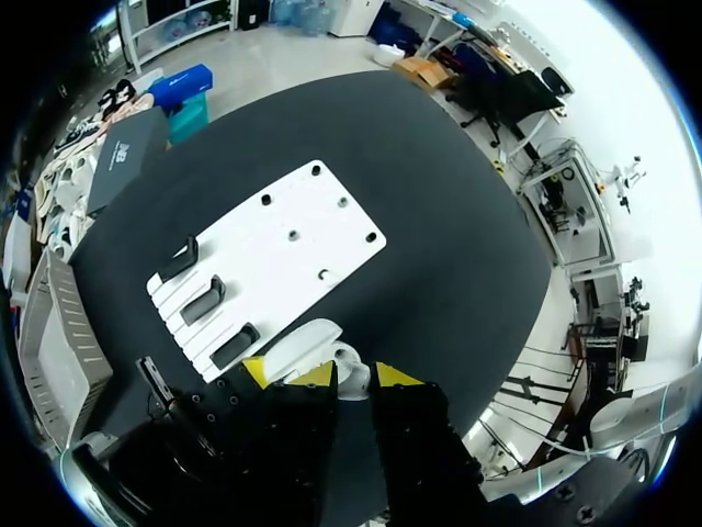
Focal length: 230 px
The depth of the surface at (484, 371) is 13.4 inches.
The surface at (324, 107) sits 13.0 inches from the camera.
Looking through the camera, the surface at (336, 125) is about 13.0 inches away.
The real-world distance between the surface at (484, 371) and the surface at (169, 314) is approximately 19.3 inches.
